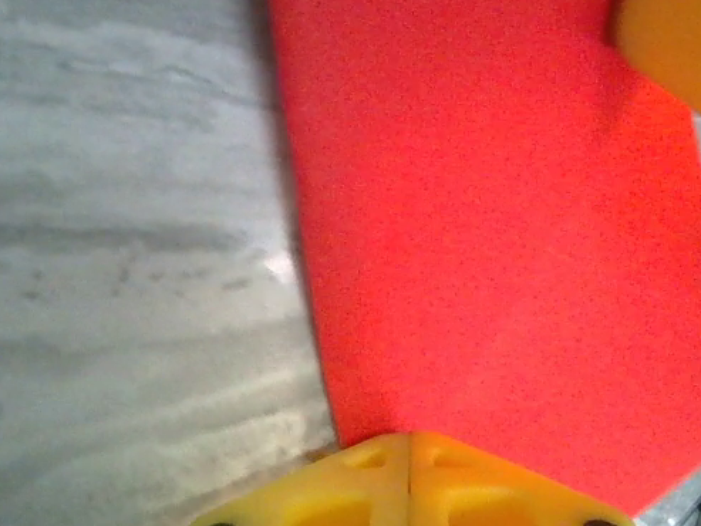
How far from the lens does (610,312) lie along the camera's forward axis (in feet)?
0.401

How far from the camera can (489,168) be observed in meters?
0.087

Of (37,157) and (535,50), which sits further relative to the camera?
(535,50)

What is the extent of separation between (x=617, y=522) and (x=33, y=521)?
0.212 feet

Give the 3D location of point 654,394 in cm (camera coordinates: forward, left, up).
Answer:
(14.4, -8.2, -3.6)

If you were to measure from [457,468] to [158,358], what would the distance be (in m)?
0.042

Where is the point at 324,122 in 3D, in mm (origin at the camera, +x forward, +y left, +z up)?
(68, 3, 17)

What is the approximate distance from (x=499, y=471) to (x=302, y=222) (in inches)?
1.66

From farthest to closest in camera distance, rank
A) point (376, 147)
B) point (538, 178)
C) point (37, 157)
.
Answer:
1. point (538, 178)
2. point (376, 147)
3. point (37, 157)

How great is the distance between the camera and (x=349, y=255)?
77mm

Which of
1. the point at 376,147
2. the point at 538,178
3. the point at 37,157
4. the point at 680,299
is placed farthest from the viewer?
the point at 680,299

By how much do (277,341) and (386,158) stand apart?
0.094 feet

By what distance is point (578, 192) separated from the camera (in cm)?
10.3

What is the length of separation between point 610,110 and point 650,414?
9.0 cm

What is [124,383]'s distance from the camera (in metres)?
0.065

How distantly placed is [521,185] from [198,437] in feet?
0.207

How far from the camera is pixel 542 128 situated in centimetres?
9.2

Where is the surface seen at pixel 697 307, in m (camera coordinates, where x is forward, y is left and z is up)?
(0.147, -0.096, -0.012)

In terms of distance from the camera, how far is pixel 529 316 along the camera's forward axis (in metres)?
0.105

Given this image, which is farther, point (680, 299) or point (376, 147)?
point (680, 299)

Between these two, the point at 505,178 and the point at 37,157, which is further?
the point at 505,178

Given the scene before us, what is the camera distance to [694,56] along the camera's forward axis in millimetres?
82

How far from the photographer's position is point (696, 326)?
0.148 metres
